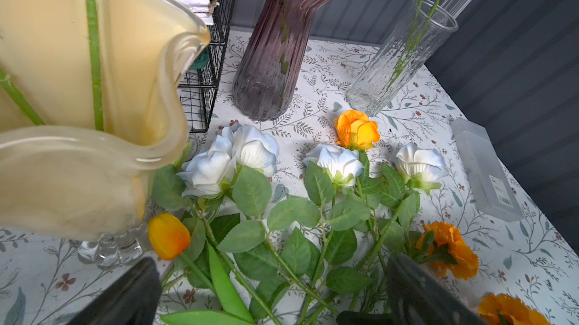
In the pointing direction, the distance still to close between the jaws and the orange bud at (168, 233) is 11 centimetres.
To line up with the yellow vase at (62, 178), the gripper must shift left.
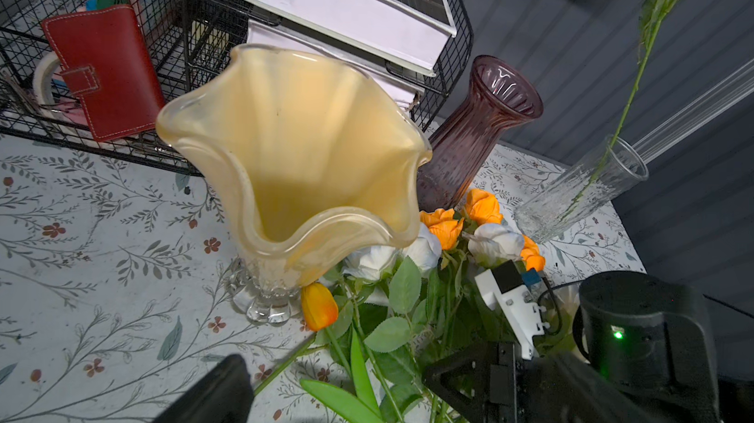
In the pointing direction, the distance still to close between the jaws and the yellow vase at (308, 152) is 17 centimetres.
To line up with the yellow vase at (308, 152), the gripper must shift left.
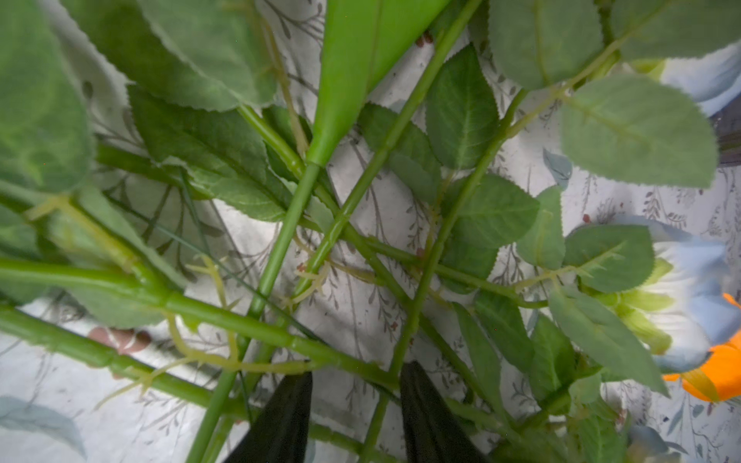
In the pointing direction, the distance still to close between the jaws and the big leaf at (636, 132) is 3 centimetres.
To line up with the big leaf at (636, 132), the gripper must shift right.
